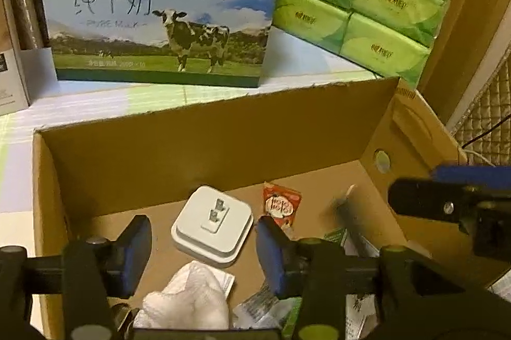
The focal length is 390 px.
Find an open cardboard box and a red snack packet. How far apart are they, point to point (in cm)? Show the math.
Open cardboard box: at (206, 132), depth ≈ 31.9 cm
Red snack packet: at (281, 204), depth ≈ 37.0 cm
Offset across the image ≈ 10.1 cm
Depth offset = 37.0 − 31.9 = 5.1 cm
Total distance = √(offset across the image² + depth offset²) = √(10.1² + 5.1²) = 11.3 cm
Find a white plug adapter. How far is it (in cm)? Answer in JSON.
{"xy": [211, 232], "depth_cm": 33.0}
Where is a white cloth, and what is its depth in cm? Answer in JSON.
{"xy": [190, 299], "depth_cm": 24.1}
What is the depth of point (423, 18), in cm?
45.5
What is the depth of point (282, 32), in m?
0.616
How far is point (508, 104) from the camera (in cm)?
69.4
